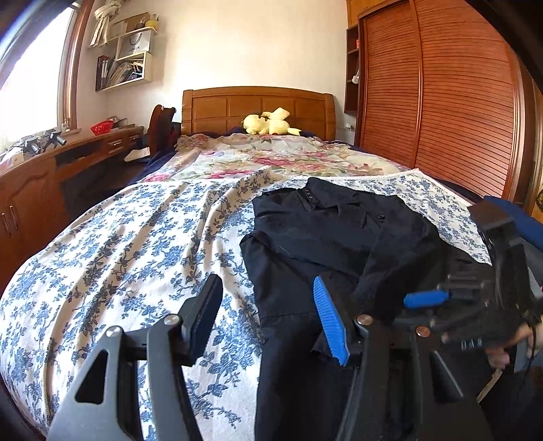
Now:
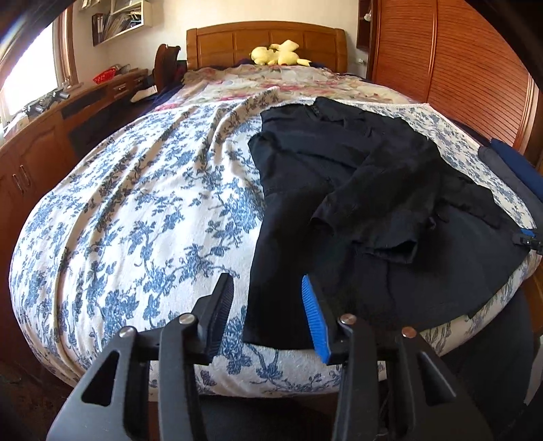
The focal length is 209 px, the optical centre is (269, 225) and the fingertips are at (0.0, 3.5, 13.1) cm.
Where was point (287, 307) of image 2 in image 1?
out of view
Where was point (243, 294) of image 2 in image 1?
[246, 436]
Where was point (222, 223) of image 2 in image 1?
[217, 354]
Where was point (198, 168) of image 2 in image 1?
[187, 275]
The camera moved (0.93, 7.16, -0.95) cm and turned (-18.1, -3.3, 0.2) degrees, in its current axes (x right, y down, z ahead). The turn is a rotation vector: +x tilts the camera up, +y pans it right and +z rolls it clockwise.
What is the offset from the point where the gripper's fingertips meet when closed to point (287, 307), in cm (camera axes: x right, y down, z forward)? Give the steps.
Match in image 1: out of view, so can't triangulate
Estimated depth ≈ 12.8 cm
Right of the camera ≈ 1.2 cm
Down from the camera ≈ 5.3 cm
Offset = (right, down, depth) - fingertips = (1.2, 5.3, 12.8) - (0.0, 3.5, 13.1) = (1.2, 1.8, -0.3) cm
Would the fingertips close on that exact spot? maybe
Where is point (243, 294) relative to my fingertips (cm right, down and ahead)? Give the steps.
Match in image 1: (246, 436)
Lens distortion: too large to triangulate
Estimated depth ≈ 15.1 cm
Right of the camera ≈ -2.0 cm
Down from the camera ≈ 5.2 cm
Offset = (right, down, depth) - fingertips = (-2.0, 5.2, 15.1) - (0.0, 3.5, 13.1) = (-2.0, 1.7, 2.0) cm
Would the fingertips close on that exact spot? no
